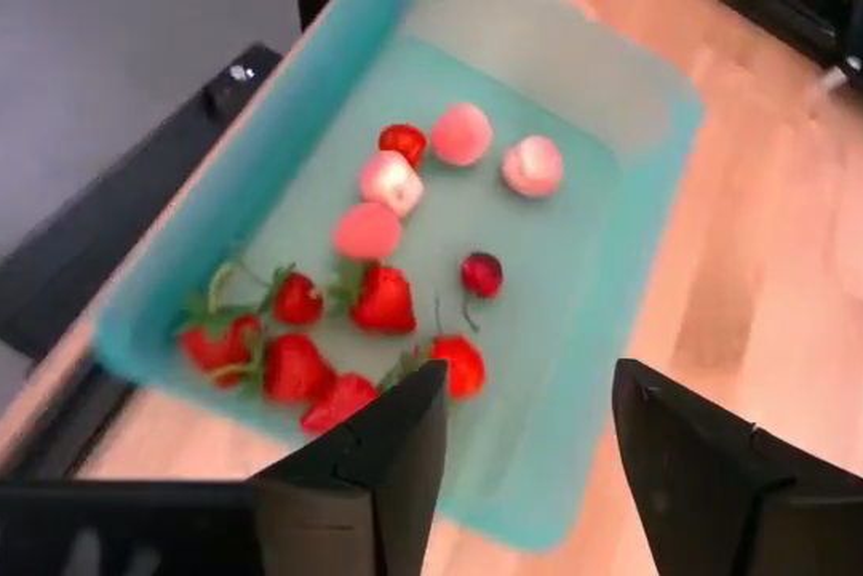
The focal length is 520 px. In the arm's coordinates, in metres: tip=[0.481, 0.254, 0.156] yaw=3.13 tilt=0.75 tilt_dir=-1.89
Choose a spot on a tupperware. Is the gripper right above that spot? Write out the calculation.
Tupperware: at (275, 152)
Going straight down, the gripper lands at: (421, 442)
Gap right in the image ≈ -0.079 m
Gap up in the image ≈ 0.126 m
Image right, in the arm's axes = (cos(yaw), sin(yaw)) = (cos(3.13), sin(3.13)) = (-1.000, 0.012)
Image up, in the arm's axes = (-sin(yaw), cos(yaw)) = (-0.012, -1.000)
Move = gap right · image right + gap up · image up = -0.079 · (-1.000, 0.012) + 0.126 · (-0.012, -1.000) = (0.077, -0.127) m
New position = tip + move = (0.481, 0.254) + (0.077, -0.127) = (0.558, 0.127) m
Length of the move = √(0.077² + (-0.127)²) = 0.149 m
Lined up (within 0.02 m)? 0.149 ≥ 0.02, so no
